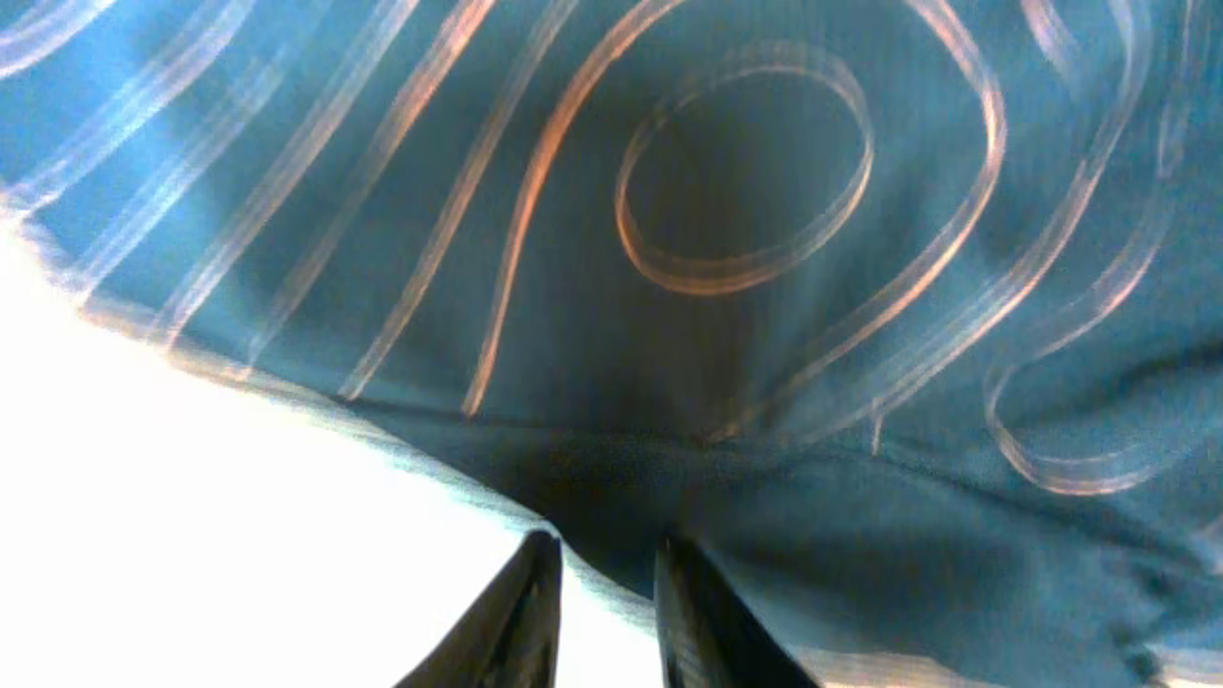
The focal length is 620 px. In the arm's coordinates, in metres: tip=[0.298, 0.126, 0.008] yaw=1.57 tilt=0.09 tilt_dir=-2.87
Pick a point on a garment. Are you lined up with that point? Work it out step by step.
Garment: pixel (750, 266)
Spot straight below the gripper: (607, 523)
Error right in the picture: about 0.021 m
Error up in the picture: about 0.045 m
Picture right, in the arm's axes = (cos(yaw), sin(yaw)) = (cos(1.57), sin(1.57)) = (0.001, 1.000)
Picture up, in the arm's axes = (-sin(yaw), cos(yaw)) = (-1.000, 0.001)
Move = error right * picture right + error up * picture up = 0.021 * (0.001, 1.000) + 0.045 * (-1.000, 0.001) = (-0.045, 0.021) m
New position = tip + move = (0.298, 0.126) + (-0.045, 0.021) = (0.253, 0.147) m
Length of the move = sqrt((-0.045)^2 + 0.021^2) = 0.050 m
Lined up (within 0.02 m)? 0.050 >= 0.02, so no
